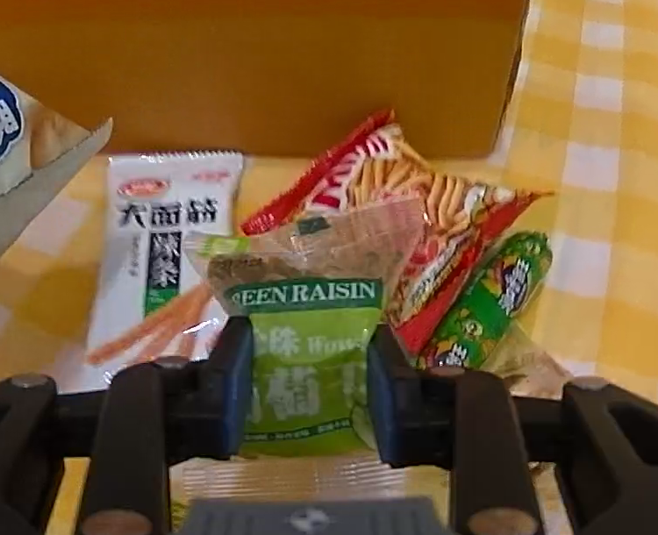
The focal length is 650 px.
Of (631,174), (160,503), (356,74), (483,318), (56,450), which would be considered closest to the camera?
(160,503)

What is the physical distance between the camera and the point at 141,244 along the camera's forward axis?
257 mm

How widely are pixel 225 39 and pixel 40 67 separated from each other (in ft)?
0.276

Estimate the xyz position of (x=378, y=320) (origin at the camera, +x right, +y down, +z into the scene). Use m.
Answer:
(0.010, 0.011, 0.135)

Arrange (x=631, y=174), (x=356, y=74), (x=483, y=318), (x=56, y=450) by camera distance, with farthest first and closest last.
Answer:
(x=631, y=174) > (x=356, y=74) > (x=483, y=318) > (x=56, y=450)

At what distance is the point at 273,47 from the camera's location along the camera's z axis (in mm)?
248

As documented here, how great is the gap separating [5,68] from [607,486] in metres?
0.277

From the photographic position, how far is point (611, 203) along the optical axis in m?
0.281

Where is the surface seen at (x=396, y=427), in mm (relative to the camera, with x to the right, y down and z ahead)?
(10, 24, 94)

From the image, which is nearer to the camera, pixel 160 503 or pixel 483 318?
pixel 160 503

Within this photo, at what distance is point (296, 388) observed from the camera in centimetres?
13.2

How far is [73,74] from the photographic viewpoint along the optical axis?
0.842 ft

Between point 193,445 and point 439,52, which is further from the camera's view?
point 439,52

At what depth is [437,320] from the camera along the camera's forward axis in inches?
8.66

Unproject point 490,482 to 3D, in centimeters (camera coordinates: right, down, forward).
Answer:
(1.8, 2.4, 6.9)

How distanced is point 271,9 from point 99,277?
124 mm

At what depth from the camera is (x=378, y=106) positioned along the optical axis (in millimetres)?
272

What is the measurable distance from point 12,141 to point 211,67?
10.5 centimetres

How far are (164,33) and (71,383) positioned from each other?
5.49 inches

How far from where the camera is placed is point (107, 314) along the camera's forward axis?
0.239 meters

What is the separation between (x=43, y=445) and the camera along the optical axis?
8.0cm

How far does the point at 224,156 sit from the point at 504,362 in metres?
0.154
